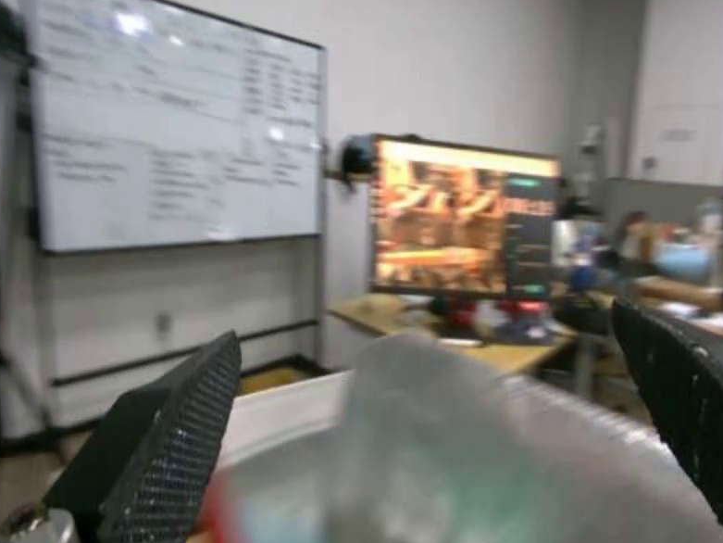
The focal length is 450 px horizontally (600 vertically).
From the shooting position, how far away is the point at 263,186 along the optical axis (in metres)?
2.807

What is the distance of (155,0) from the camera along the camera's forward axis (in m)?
2.297

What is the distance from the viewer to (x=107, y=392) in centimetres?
253.5

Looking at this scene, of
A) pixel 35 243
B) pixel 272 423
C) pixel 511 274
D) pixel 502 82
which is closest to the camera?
pixel 272 423

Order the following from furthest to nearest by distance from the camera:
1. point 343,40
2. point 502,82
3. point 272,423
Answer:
point 502,82 → point 343,40 → point 272,423

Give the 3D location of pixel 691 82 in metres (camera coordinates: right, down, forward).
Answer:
(3.118, -1.343, 4.115)

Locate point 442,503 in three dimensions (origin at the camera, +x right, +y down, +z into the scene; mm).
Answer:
(60, 131, 332)

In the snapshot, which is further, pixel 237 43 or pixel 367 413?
pixel 237 43

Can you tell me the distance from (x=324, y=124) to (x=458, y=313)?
185.6 centimetres

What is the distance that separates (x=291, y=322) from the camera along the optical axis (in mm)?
3392

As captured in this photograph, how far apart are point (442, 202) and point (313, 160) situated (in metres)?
1.763

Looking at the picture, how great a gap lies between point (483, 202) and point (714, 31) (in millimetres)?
4078

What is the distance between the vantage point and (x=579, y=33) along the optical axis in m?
5.195

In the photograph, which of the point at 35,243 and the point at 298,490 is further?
the point at 35,243

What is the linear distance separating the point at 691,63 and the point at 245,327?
4.398 metres

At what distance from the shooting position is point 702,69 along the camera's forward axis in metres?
4.062

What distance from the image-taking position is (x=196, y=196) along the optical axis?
98.76 inches

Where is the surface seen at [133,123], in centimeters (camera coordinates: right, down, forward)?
(-110.3, -53.7, 225.8)

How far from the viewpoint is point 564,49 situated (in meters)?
5.230

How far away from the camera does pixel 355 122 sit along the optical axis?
3.330 metres

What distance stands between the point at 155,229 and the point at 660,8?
4.803 meters

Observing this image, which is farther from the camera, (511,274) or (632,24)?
(632,24)

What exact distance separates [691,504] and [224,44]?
2701mm
